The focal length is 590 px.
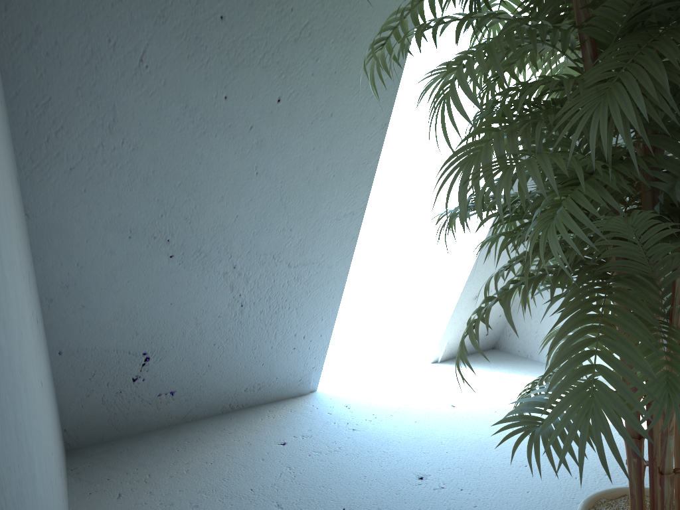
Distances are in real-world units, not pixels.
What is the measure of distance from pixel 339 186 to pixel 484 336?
1543mm

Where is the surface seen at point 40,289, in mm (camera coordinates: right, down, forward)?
(-934, 109, 1839)

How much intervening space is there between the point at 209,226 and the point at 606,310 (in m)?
1.25

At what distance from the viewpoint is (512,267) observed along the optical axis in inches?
43.1

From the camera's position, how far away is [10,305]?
2.81 feet

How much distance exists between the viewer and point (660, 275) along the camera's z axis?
0.99 meters

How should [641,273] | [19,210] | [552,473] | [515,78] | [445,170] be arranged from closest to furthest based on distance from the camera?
1. [445,170]
2. [641,273]
3. [515,78]
4. [19,210]
5. [552,473]

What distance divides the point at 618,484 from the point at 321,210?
1289mm

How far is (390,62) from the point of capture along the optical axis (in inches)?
43.9

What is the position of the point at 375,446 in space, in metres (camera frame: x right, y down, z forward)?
(0.13, 0.71, 2.19)

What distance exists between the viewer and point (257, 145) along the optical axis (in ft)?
5.97

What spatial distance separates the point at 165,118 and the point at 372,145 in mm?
705

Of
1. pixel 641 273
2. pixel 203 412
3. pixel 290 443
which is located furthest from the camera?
pixel 203 412

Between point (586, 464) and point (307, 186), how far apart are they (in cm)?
130

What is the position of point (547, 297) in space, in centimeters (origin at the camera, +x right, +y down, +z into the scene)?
(103, 21, 293)

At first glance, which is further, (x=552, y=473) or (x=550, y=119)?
(x=552, y=473)

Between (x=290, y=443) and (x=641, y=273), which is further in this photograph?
(x=290, y=443)

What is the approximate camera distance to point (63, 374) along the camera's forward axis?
211 cm

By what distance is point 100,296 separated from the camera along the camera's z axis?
6.40 feet

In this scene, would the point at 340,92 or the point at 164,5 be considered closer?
the point at 164,5

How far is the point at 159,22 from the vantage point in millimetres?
1469

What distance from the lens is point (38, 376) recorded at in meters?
1.28

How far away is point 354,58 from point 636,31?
950mm
